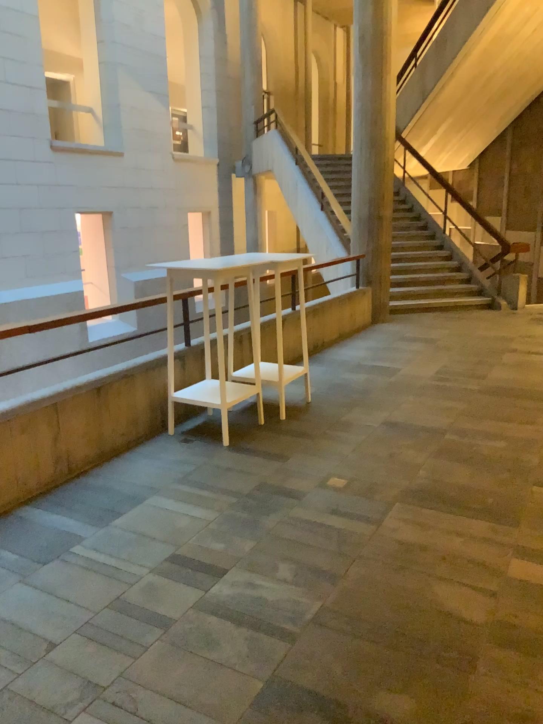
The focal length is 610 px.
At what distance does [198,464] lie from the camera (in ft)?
12.1

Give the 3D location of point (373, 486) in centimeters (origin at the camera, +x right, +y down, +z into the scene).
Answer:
(57, 74, 336)

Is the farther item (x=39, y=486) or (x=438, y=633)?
(x=39, y=486)

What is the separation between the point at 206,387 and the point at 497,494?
2018 mm

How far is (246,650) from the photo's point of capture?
2127 mm

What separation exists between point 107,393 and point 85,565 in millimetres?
1377

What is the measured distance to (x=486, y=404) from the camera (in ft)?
15.3

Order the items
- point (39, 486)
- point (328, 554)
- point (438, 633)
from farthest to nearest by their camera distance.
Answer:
1. point (39, 486)
2. point (328, 554)
3. point (438, 633)

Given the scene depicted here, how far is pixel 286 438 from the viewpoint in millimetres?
4086

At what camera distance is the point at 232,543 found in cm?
283

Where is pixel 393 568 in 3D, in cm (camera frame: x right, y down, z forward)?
(53, 92, 259)

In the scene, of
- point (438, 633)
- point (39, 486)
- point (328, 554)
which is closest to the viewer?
point (438, 633)

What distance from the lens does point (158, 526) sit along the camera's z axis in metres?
2.98

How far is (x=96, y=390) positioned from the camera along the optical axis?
374cm

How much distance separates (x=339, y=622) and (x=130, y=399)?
225 centimetres

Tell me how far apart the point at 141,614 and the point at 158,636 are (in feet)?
0.52

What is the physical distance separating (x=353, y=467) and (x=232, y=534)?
39.8 inches

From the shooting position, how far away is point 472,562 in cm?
261

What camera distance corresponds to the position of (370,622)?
226 centimetres

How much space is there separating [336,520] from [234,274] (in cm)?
179

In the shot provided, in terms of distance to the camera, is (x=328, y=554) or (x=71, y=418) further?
(x=71, y=418)

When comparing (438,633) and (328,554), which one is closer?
(438,633)

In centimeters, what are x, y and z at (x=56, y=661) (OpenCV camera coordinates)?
(-74, 106, 209)
